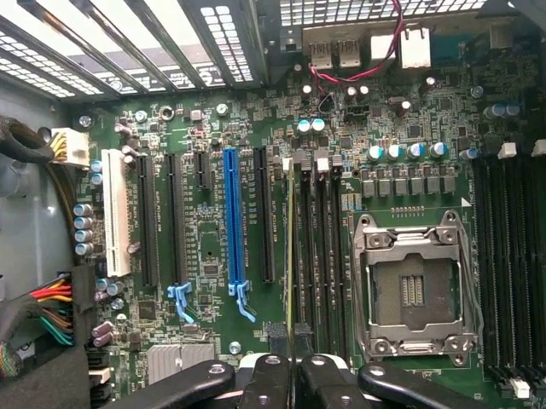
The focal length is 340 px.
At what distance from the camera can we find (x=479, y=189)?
0.223 m

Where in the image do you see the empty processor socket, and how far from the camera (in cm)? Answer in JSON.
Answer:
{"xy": [414, 289], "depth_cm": 22.5}

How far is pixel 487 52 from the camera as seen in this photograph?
20.7cm

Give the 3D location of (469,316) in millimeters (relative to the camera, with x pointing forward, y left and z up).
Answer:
(222, -132, -72)

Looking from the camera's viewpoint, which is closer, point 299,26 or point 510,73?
point 299,26

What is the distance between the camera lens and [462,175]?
0.225 m

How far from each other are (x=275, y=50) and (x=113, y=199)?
148 millimetres

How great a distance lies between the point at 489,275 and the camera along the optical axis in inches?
8.72

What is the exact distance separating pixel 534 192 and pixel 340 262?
0.448 ft

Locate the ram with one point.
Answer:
(291,256)

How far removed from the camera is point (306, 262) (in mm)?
231

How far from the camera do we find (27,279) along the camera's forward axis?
207 millimetres

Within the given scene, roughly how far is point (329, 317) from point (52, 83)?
0.236m

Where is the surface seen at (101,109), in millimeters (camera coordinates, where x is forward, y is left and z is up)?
(244, 125, 73)

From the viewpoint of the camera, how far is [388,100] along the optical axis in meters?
0.228

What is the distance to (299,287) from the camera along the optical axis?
23.1 centimetres

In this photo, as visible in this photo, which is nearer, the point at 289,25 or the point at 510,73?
the point at 289,25

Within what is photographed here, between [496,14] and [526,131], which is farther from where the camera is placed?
[526,131]

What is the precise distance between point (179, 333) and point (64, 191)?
0.429 feet
